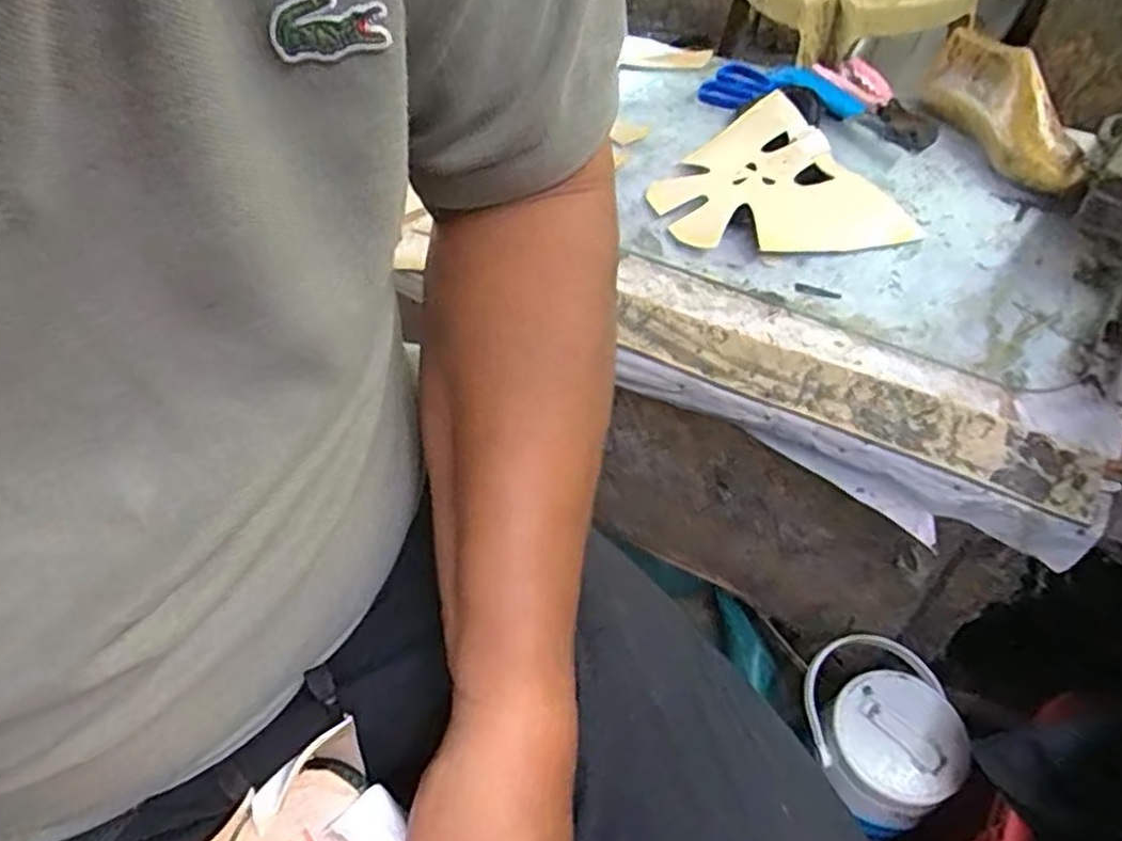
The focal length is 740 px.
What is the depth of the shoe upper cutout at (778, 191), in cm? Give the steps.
Edge pixels: (647, 203), (898, 203)
Actual span ≈ 24.3 cm
Span in pixels = 898 − 647 = 251 px
Depth = focal length × actual span / span in pixels = 740 × 24.3 / 251 = 71.6 cm
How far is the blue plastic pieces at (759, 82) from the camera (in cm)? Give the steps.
Edge pixels: (697, 90), (865, 105)
Actual span ≈ 19.2 cm
Span in pixels = √((865 − 697)² + (105 − 90)²) = 169 px
Depth = focal length × actual span / span in pixels = 740 × 19.2 / 169 = 84.1 cm
